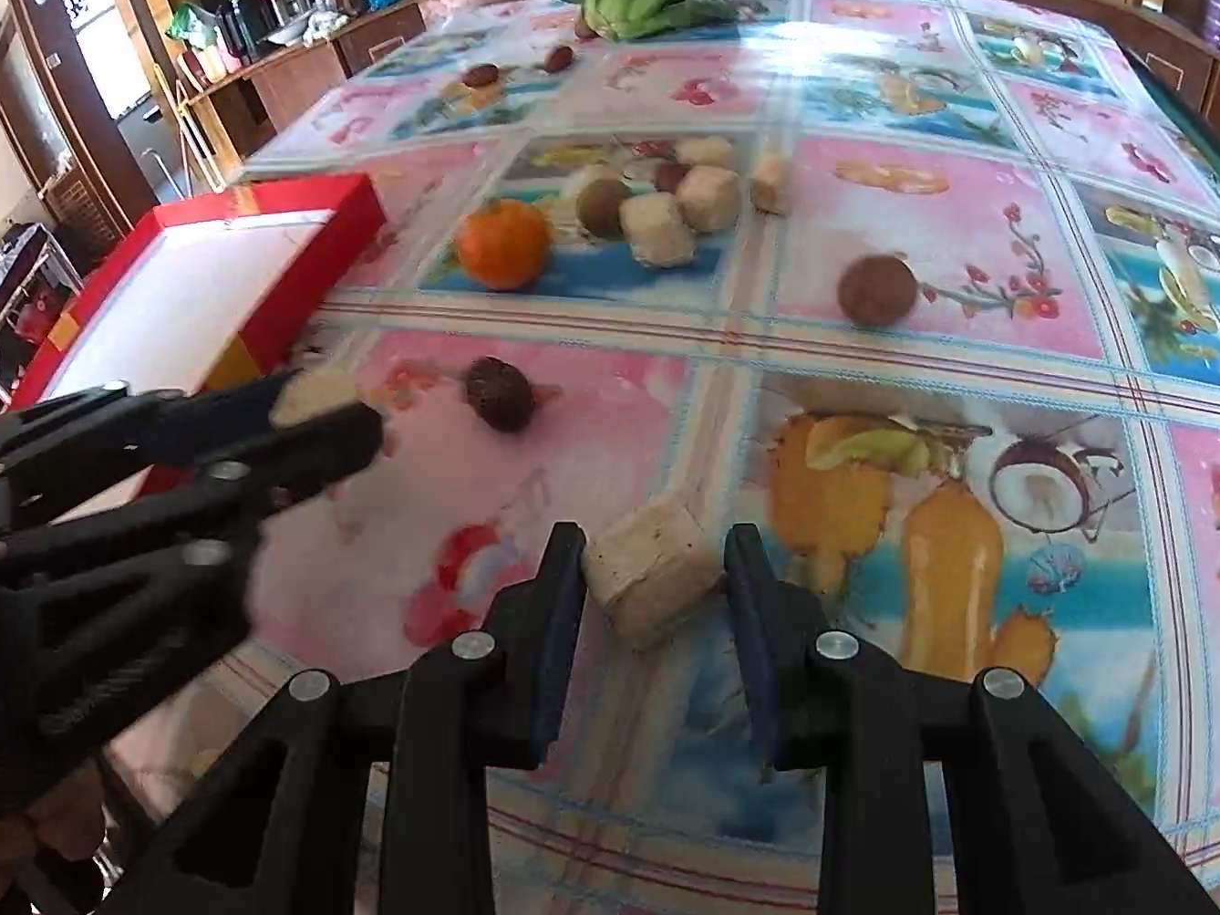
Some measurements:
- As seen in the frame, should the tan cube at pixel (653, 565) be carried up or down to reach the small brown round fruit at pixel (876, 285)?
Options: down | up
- up
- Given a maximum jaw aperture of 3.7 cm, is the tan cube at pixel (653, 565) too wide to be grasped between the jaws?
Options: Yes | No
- No
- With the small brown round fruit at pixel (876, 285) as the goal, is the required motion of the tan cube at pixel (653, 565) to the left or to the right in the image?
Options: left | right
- right
